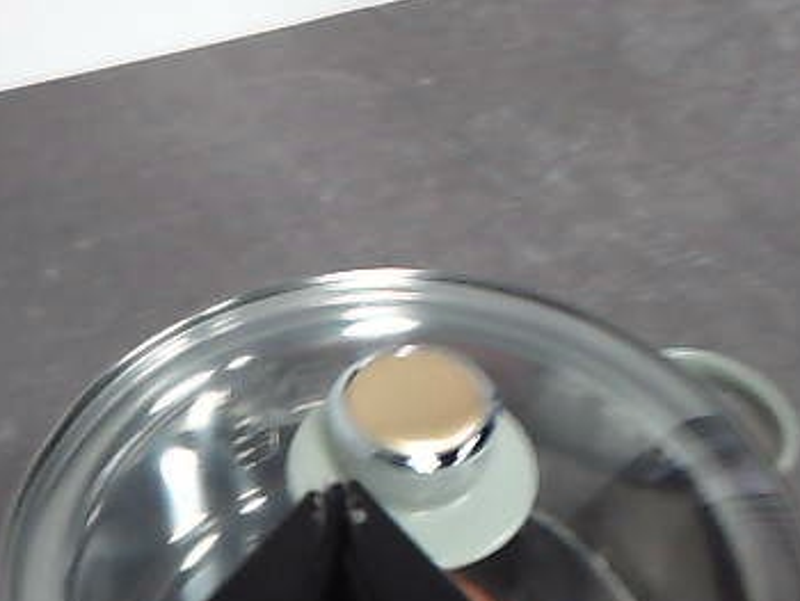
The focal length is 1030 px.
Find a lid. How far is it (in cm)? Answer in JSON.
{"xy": [586, 490], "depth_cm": 39.3}
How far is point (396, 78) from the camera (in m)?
0.791
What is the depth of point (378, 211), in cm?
66.8
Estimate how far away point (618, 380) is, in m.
0.381
